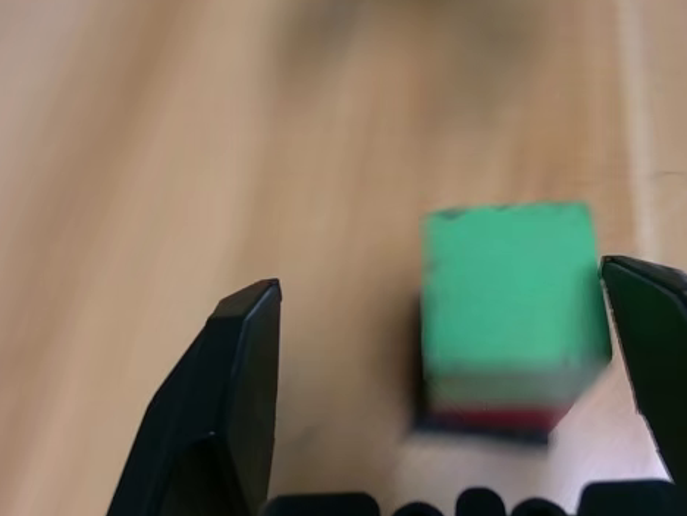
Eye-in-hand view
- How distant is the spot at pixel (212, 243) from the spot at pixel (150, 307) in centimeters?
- 3.4 cm.
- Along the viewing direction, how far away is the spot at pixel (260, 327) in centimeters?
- 10.7 cm.
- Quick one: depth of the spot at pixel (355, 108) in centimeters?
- 25.3 cm.
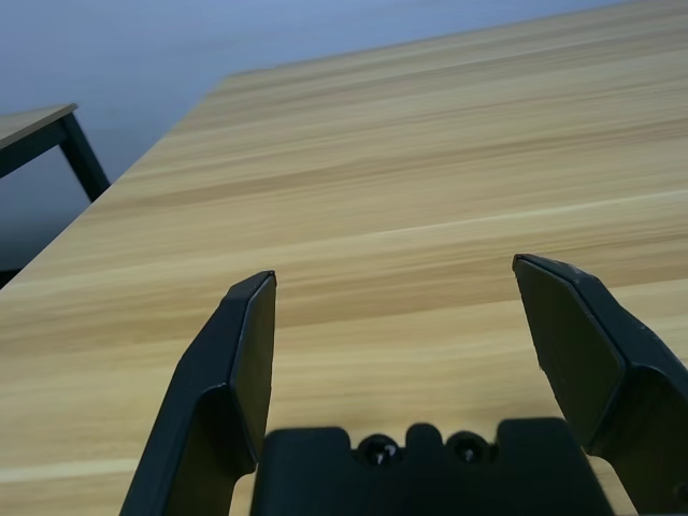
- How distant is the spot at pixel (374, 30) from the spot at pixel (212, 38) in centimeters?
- 29.2 cm.
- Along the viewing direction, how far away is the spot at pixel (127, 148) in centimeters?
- 90.6 cm.
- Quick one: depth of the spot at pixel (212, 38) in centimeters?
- 76.0 cm.
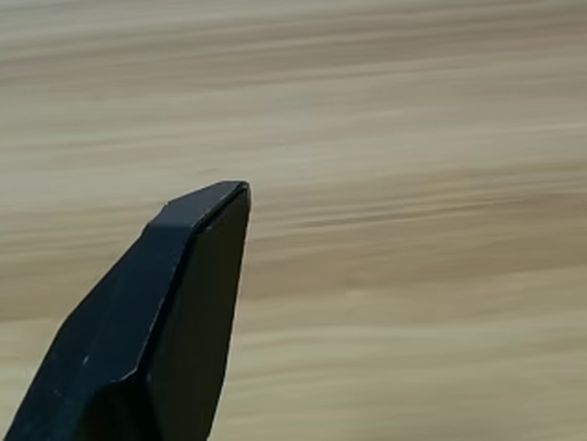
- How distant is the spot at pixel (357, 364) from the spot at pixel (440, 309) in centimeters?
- 3.4 cm.
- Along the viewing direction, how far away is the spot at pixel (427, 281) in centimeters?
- 25.1 cm.
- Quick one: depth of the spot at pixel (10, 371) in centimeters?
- 24.3 cm.
